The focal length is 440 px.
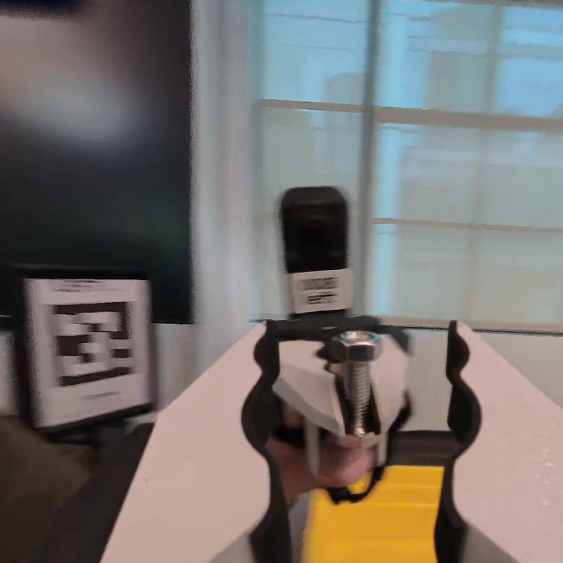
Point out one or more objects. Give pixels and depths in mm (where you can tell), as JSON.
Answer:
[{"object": "bolt", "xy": [358, 381], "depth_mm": 156}, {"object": "framed marker board", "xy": [87, 350], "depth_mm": 902}, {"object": "yellow bin", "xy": [372, 555]}]

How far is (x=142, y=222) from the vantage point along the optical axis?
155.3 centimetres

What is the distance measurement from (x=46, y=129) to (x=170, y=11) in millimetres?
511

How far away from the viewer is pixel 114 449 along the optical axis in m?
0.088

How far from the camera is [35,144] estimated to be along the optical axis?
1.608 m

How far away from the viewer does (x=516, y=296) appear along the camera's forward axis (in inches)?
110.13

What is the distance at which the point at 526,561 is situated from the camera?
2.05 inches

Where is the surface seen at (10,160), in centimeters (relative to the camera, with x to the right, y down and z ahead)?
(-78.4, -32.7, 162.4)

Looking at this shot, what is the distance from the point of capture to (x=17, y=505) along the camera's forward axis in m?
0.375

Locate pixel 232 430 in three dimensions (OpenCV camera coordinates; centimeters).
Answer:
(-0.9, 3.1, 8.9)

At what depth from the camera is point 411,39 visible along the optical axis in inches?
115.93

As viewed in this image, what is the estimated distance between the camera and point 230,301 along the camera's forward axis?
9.925 feet
